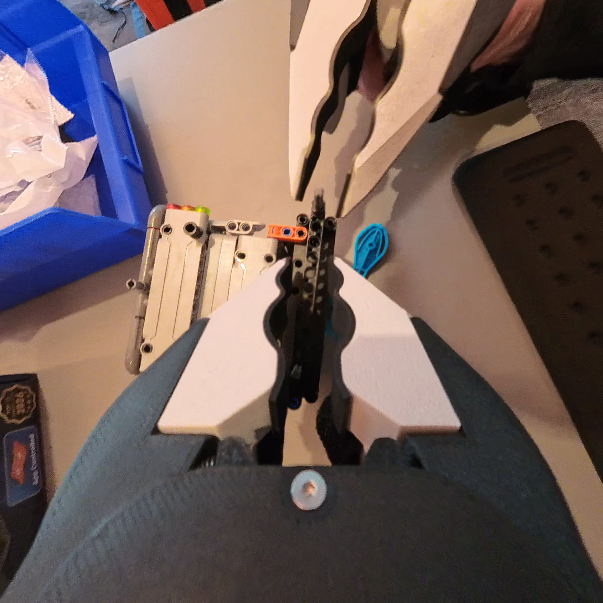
Estimate the real-world distance between the worktop at <210, 134> and the spot at <558, 363>. Measure in centimeters.
Answer:
34.6cm
What's the distance between the spot at <203, 435> and the spot at <201, 215>? Measure in centimeters.
Answer:
12.6cm
How far does the spot at <285, 78> sit from the spot at <562, 113>? Measure in centimeters.
Answer:
151.9cm
Which would the camera see as farther away: the spot at <203, 435> or the worktop at <210, 134>?
Answer:
the worktop at <210, 134>
